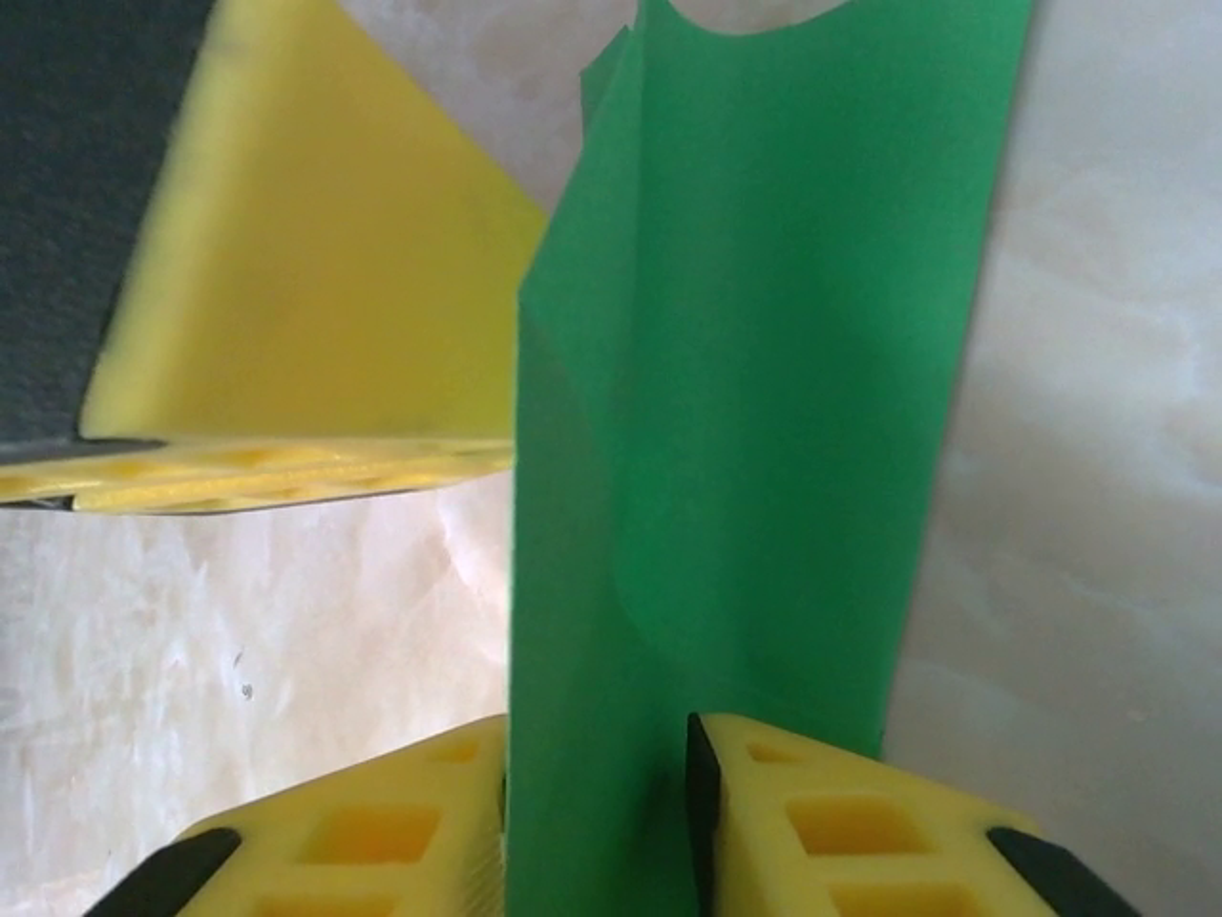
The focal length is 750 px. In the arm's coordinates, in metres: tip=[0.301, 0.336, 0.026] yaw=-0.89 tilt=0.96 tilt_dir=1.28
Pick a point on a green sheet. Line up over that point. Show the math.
Green sheet: pixel (749, 285)
Going straight down, the gripper lands at: (616, 750)
Gap right in the image: about 0.018 m
Gap up in the image: about 0.063 m
Image right, in the arm's axes = (cos(yaw), sin(yaw)) = (cos(-0.89), sin(-0.89)) = (0.629, -0.777)
Image up, in the arm's axes = (-sin(yaw), cos(yaw)) = (0.777, 0.629)
Move = gap right * image right + gap up * image up = 0.018 * (0.629, -0.777) + 0.063 * (0.777, 0.629) = (0.060, 0.026) m
Goal = tip + move = (0.301, 0.336) + (0.060, 0.026) = (0.361, 0.362) m
Length of the move = sqrt(0.060^2 + 0.026^2) = 0.065 m
Lined up before moving (within 0.02 m)? 0.065 >= 0.02, so no
